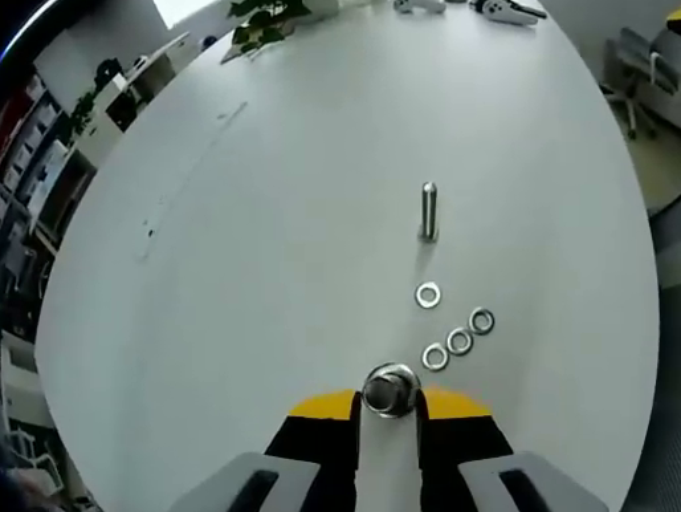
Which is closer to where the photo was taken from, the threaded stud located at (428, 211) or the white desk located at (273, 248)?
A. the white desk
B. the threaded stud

B.

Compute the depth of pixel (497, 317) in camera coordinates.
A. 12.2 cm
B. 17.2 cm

B.

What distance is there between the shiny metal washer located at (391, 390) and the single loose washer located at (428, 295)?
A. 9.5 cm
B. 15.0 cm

A.

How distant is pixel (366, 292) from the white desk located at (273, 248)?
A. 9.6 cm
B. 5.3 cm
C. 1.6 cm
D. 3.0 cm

A.

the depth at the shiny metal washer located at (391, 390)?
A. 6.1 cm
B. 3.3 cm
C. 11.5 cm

C.

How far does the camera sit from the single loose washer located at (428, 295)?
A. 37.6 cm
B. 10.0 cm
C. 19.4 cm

C.

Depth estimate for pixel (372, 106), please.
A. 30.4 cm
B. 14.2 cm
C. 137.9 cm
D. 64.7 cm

A.

